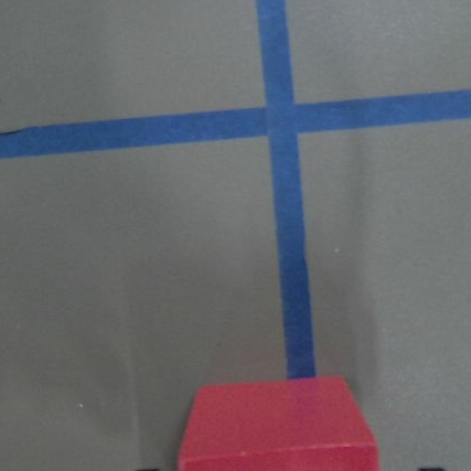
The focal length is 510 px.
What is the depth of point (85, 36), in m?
0.182
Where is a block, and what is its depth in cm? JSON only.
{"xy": [241, 437], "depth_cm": 14.0}
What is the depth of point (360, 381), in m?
0.184
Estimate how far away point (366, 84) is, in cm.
18.4
